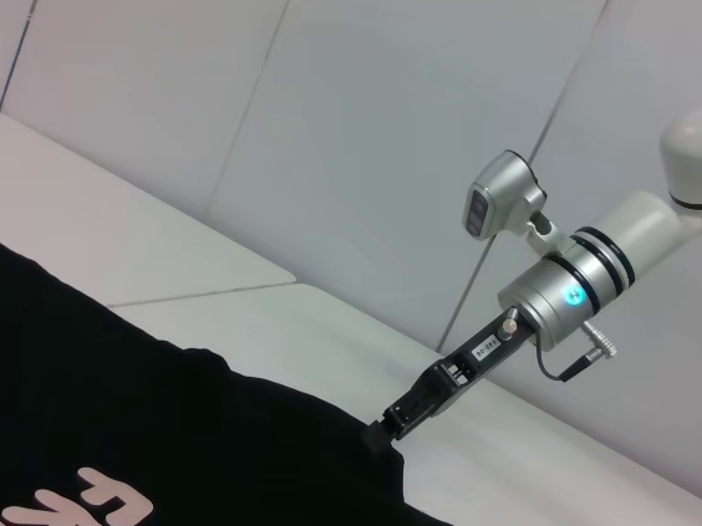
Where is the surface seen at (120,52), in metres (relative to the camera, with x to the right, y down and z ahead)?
(-0.302, -0.275, 0.988)

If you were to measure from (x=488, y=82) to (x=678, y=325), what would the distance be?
31.9 cm

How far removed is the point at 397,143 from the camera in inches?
34.12

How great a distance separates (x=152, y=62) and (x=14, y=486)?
0.725 metres

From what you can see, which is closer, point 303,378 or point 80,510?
point 80,510

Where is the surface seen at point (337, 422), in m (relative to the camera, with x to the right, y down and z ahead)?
(-0.009, 0.114, 0.543)

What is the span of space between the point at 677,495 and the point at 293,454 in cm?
46.6

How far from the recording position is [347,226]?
898 millimetres

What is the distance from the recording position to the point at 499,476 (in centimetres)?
61.1

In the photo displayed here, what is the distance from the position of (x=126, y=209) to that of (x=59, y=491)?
0.556 meters

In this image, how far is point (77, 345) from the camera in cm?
50.4

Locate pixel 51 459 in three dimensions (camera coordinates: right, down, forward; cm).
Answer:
(-15.1, 9.9, 38.2)

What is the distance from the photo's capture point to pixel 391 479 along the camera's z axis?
1.665ft

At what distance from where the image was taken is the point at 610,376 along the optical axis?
807 mm

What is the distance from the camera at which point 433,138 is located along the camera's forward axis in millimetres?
851

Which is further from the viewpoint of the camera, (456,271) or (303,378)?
(456,271)

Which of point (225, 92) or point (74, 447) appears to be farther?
point (225, 92)

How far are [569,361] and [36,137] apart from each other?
0.740 metres

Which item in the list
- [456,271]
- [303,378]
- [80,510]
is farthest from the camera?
[456,271]

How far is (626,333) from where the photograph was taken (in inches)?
31.40

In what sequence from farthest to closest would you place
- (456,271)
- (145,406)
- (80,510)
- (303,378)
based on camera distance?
1. (456,271)
2. (303,378)
3. (145,406)
4. (80,510)

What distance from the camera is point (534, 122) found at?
0.811 m

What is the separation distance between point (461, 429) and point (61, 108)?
0.702 m
